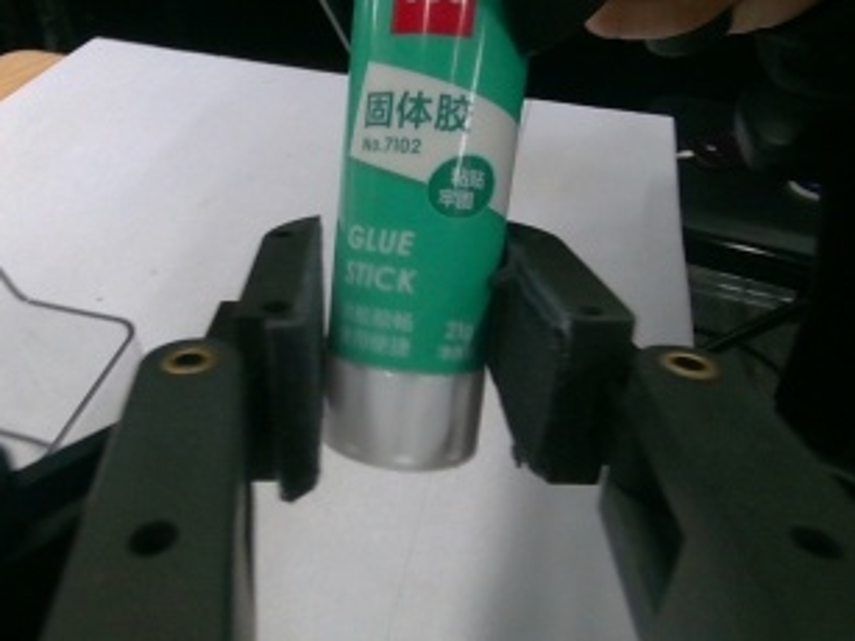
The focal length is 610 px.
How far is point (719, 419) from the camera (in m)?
0.07
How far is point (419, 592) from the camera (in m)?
0.22
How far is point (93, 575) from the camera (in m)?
0.05
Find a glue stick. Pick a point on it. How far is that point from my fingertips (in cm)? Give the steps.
Where the fingertips would meet: pixel (391, 303), depth ≈ 10.8 cm
Glue stick: pixel (435, 73), depth ≈ 8.9 cm
Forward = object depth - fingertip depth = 8.9 - 10.8 = -1.9 cm
Right of the fingertips ≈ 0.6 cm
Down from the fingertips ≈ -3.3 cm
Total distance = sqrt(forward^2 + right^2 + down^2) = sqrt((-1.9)^2 + 0.6^2 + (-3.3)^2) = 3.9 cm
